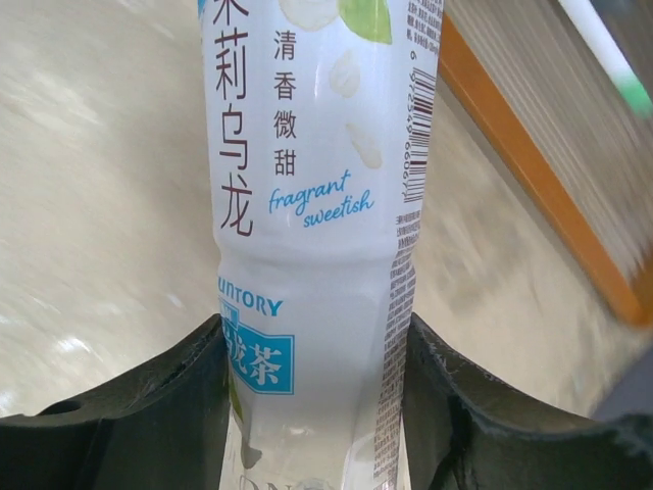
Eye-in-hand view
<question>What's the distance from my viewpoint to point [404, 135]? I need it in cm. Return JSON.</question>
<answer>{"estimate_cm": 9.9}</answer>
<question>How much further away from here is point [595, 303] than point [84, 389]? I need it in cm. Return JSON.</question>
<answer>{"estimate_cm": 13.6}</answer>
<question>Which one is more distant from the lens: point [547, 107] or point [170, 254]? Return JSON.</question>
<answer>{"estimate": "point [547, 107]"}</answer>
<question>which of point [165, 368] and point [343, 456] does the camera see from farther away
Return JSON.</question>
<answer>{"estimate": "point [343, 456]"}</answer>
